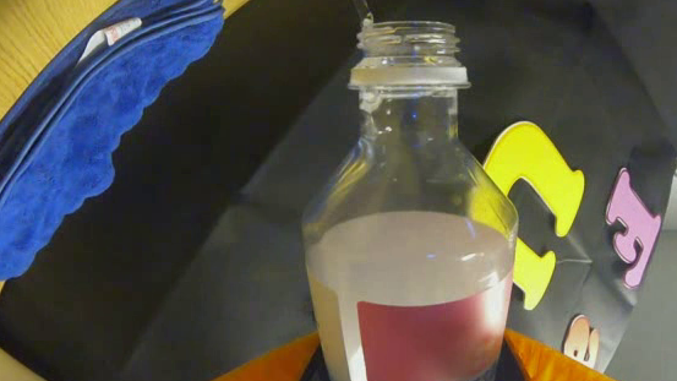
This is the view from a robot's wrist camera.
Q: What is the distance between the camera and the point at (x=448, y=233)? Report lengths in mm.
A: 88
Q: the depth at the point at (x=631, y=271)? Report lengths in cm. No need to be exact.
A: 90
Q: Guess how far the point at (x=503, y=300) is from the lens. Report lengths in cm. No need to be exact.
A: 10
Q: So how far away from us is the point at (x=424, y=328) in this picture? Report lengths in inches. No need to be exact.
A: 4
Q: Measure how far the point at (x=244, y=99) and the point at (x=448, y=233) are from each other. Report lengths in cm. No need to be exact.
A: 45
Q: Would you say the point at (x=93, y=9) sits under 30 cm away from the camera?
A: Yes
